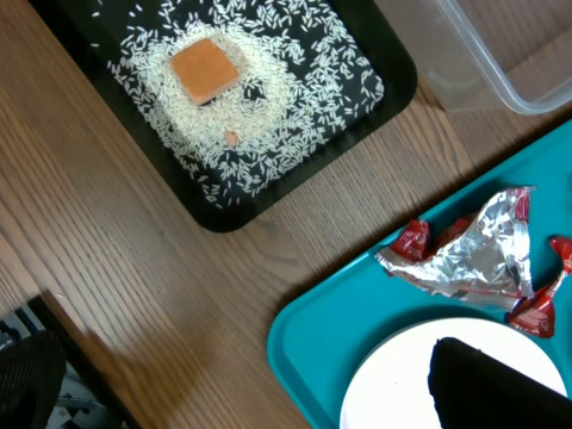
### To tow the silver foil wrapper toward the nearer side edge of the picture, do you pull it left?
no

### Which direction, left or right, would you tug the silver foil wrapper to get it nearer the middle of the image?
left

